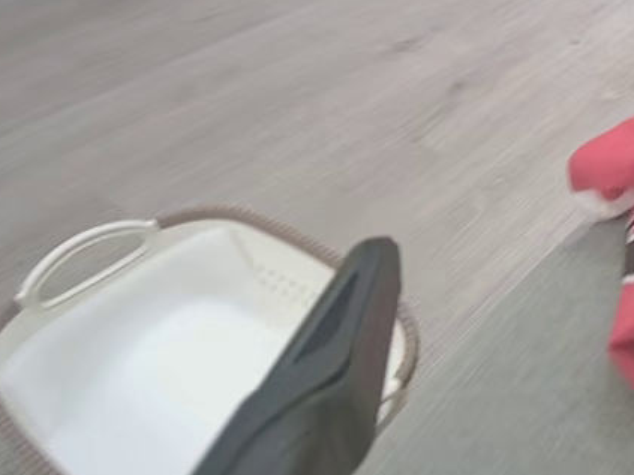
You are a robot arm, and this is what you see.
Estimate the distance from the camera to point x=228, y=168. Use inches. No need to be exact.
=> 41in.
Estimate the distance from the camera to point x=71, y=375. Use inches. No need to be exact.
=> 25in.
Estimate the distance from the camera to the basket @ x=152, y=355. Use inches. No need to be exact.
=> 26in.
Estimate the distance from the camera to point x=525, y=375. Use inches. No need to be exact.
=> 10in.
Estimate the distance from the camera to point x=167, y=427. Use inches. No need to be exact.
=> 24in.
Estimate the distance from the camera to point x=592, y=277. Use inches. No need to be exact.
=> 11in.
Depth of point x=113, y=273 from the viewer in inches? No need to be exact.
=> 27in.
